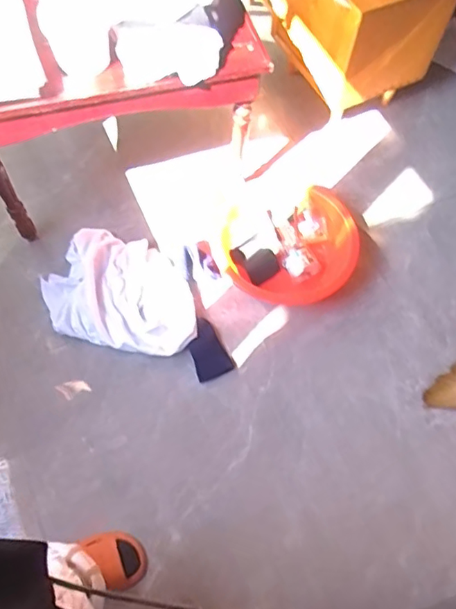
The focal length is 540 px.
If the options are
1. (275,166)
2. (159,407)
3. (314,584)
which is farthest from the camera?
(275,166)

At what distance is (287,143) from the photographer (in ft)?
5.39

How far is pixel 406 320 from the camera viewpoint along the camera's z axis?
141.2 cm

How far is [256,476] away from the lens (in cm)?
123.1

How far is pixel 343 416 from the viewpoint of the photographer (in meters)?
1.31

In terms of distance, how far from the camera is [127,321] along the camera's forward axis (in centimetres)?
132.5

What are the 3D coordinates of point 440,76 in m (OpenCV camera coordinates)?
(0.735, -0.786, 1.786)

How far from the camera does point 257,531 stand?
1.19 metres

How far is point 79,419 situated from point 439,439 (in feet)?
2.76

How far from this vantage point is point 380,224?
1531 mm

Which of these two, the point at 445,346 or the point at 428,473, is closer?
the point at 428,473

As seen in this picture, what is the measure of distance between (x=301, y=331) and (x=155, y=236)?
1.529 feet

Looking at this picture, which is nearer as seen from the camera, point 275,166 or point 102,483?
point 102,483

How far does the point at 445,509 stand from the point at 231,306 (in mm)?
677

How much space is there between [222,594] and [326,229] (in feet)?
2.89

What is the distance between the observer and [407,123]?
1.68 m

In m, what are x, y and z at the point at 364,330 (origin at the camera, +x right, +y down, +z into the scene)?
(0.357, 0.066, 1.405)

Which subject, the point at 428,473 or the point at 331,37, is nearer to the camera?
the point at 428,473

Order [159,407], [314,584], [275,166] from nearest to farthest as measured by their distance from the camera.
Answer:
1. [314,584]
2. [159,407]
3. [275,166]

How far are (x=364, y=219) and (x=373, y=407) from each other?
21.49 inches

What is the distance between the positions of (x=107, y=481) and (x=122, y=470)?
3.8 cm

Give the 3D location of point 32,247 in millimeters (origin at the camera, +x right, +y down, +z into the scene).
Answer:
(-537, -157, 1482)

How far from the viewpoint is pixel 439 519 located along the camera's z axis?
4.002 feet
